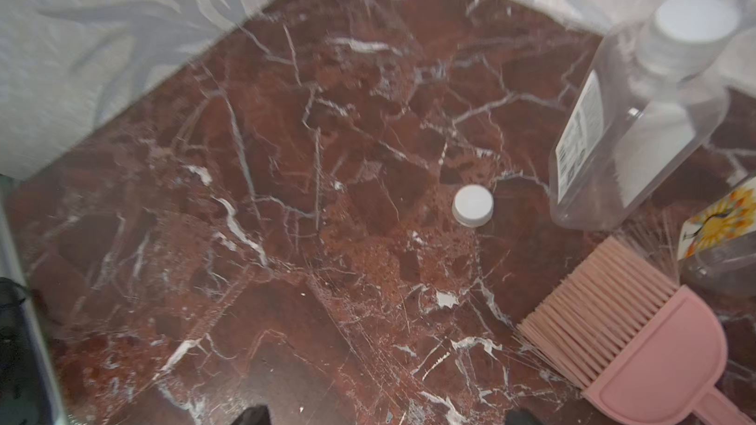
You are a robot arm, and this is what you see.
Trimming the image from the top edge downward, which of the pink brush located at <647, 362> or the square bottle located at <624, 130> stays visible longer?
A: the pink brush
B: the square bottle
A
Would it be wrong to say the gripper is to the left of the square bottle located at <624, 130> in the wrist camera image?
A: no
B: yes
A
